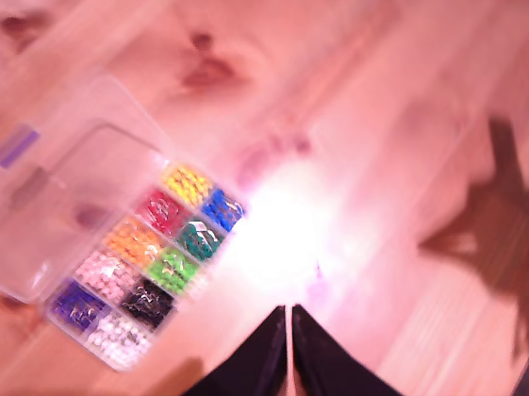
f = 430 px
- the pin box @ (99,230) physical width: 15.7 cm
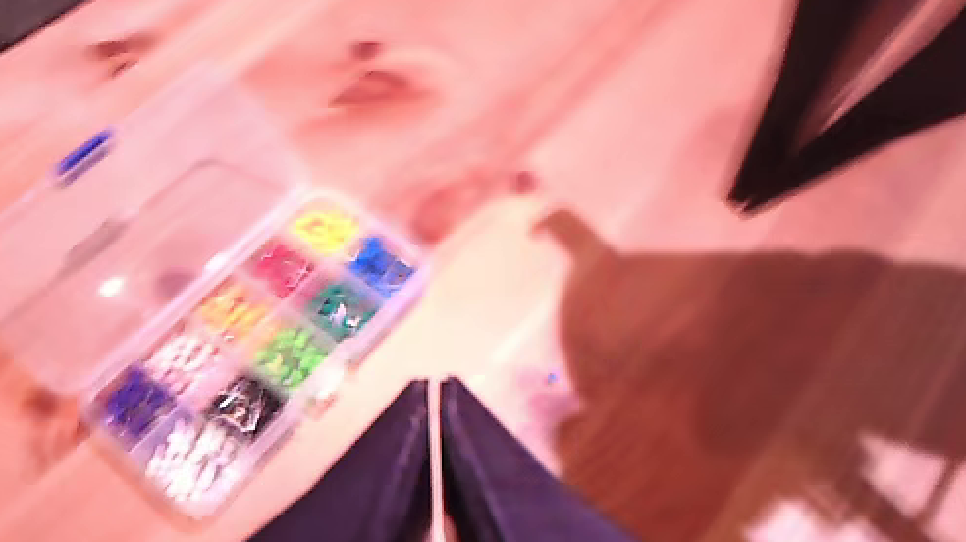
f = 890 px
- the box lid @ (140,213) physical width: 7.1 cm
